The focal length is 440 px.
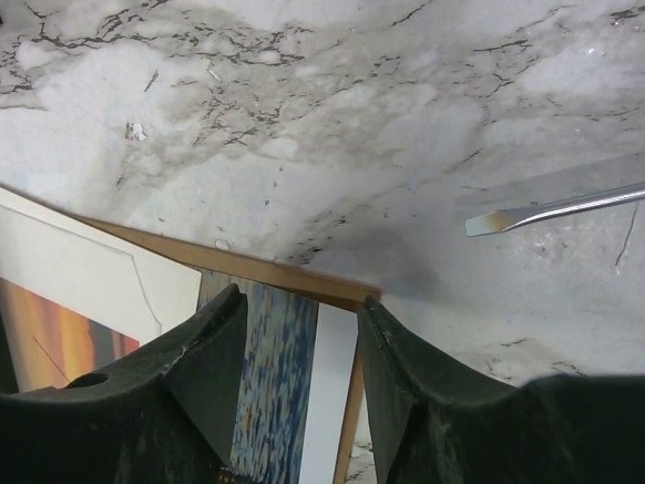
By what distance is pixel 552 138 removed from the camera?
12.4 cm

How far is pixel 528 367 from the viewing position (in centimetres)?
15.3

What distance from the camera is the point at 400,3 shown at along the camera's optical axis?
122 millimetres

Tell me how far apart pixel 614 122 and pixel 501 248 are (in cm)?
4.7

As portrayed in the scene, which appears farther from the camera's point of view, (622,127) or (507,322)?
(507,322)

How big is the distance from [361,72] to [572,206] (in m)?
0.071

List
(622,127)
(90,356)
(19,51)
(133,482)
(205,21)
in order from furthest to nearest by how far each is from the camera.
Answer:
(90,356)
(19,51)
(205,21)
(622,127)
(133,482)

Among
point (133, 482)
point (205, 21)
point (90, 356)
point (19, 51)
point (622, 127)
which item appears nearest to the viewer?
point (133, 482)

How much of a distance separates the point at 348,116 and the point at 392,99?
0.048 ft

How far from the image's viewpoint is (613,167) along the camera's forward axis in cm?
12.3

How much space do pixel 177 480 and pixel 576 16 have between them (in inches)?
5.68

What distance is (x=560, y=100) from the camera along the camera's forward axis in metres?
0.120

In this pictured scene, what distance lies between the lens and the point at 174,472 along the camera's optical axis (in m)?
0.081

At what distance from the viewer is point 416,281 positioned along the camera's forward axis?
0.153 m

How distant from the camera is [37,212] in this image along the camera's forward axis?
0.188 meters

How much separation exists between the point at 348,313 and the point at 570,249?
7.7 cm

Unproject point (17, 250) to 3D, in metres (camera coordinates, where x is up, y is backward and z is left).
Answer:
(-0.004, -0.201, 0.144)

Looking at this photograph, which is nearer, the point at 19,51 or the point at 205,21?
the point at 205,21

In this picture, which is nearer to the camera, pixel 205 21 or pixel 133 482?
pixel 133 482

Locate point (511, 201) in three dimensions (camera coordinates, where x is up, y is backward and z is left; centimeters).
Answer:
(1.3, -13.4, -5.8)

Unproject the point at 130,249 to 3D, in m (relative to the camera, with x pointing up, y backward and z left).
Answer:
(-0.003, -0.182, 0.081)

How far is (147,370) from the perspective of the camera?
83 millimetres

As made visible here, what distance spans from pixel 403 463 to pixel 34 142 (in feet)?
0.607
